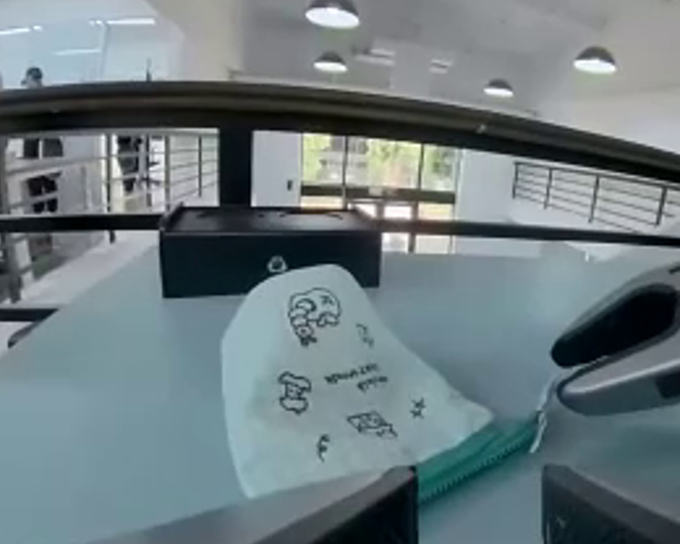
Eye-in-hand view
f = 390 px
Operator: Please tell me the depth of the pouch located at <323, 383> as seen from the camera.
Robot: From the viewpoint of this photo, the pouch located at <323, 383> is 9.3 inches away.
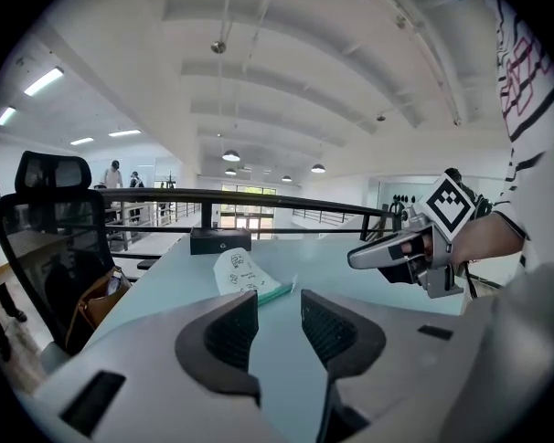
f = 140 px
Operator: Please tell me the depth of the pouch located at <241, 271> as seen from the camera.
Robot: From the viewpoint of this photo, the pouch located at <241, 271> is 13.4 inches away.
